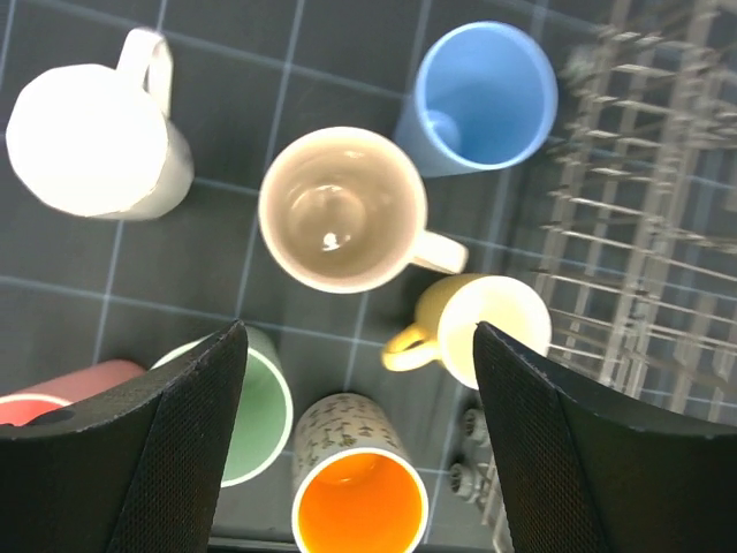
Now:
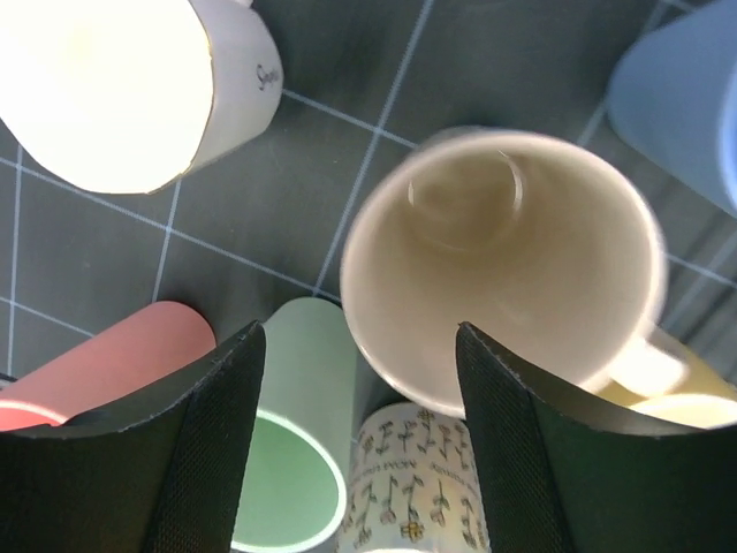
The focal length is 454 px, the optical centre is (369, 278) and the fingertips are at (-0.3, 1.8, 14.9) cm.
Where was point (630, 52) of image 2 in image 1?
[398, 126]
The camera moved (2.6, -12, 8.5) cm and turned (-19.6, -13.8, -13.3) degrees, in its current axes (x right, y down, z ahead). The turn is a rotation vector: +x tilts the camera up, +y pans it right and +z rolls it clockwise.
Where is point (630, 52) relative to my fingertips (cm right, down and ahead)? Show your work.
In image 1: (398, 126)
Lens distortion: small
Corrected for the turn = (398, 126) rotated by (19.6, 13.8, 13.3) degrees = (597, -65)
Parallax in y = -65 - 52 = -117 px
Pixels from centre = -65 - 278 = -343 px
Depth = (focal length · move down - pixels from centre · move ahead) / parallax = (454 · (-12) - (-343) · 8.5) / (-117) = (-5448 - (-2915.5)) / (-117) = -2532.5 / (-117) = 21.6 cm
Right of the camera ≈ 12.6 cm
Down from the camera ≈ -11.0 cm
Offset = (right, down, depth) - fingertips = (12.6, -11.0, 21.6) - (-0.3, 1.8, 14.9) = (12.9, -12.8, 6.7) cm
Between the fingers? no
